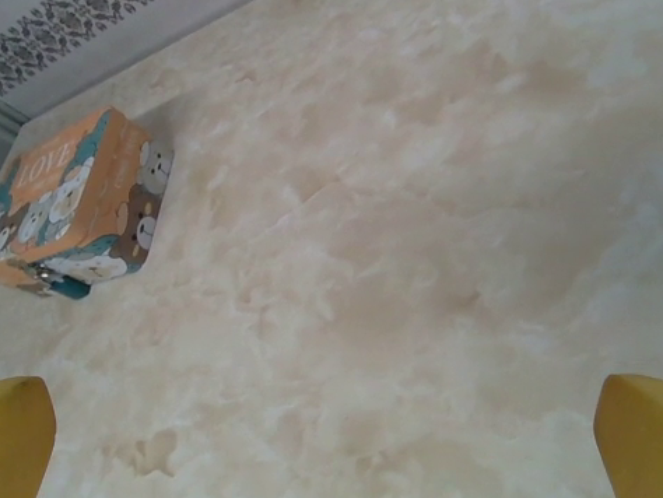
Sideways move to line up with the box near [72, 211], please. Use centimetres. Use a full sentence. Lining my fingers up with the box near [72, 211] takes a sideways move of 18.6 cm to the left.
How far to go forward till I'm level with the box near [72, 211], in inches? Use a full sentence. The forward offset of the box near [72, 211] from the gripper's fingertips along the tool axis is 11.7 in.
